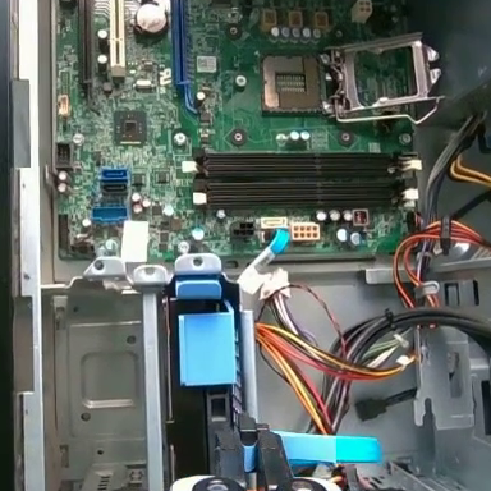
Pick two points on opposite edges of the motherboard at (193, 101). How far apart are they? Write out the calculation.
True size ≈ 22.5 cm
Opposite edges: (56, 101), (398, 101)
Size in pixels = 398 - 56 = 342 px
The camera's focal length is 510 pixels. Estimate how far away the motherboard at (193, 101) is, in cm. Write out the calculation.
Distance = focal length × true size / size in pixels = 510 × 22.5 / 342 = 33.6 cm
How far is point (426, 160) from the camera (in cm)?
36.3
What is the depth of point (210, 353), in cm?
18.7
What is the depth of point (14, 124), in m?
0.174
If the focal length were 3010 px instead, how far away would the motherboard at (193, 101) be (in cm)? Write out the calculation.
Distance = focal length × true size / size in pixels = 3010 × 22.5 / 342 = 198.0 cm
